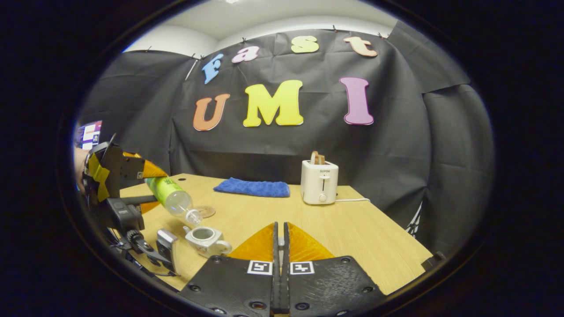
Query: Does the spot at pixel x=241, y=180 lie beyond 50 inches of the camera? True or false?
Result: false
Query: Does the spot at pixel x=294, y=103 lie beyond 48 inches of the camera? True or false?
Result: false
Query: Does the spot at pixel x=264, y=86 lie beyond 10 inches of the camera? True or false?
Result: true
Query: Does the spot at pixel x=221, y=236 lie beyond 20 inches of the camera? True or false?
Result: false
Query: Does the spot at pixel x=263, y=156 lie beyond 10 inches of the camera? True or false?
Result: true
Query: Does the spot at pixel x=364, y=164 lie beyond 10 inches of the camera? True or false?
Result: true
